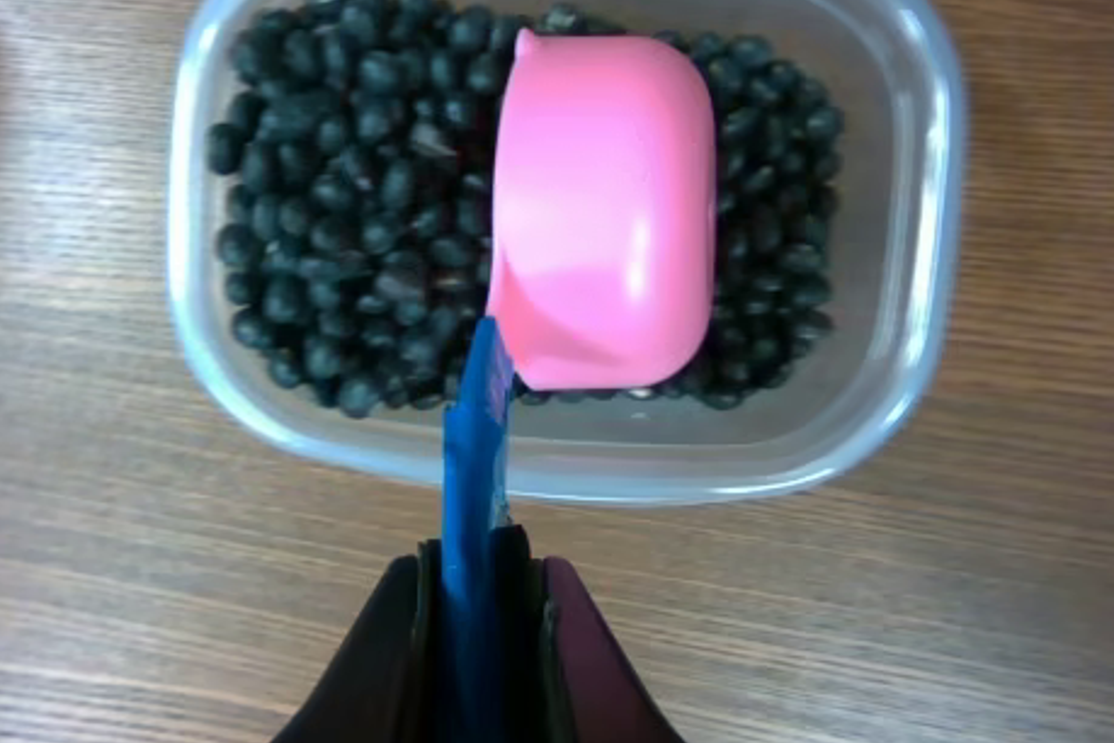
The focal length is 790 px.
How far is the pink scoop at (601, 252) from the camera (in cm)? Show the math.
Actual size ≈ 6.6 cm
Edge pixels: (596, 387), (610, 37)
Apparent size = √((610 - 596)² + (387 - 37)²) = 350 px
Depth = focal length × actual size / apparent size = 790 × 6.6 / 350 = 14.9 cm
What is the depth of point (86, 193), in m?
0.241
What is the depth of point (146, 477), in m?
0.246
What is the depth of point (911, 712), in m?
0.232
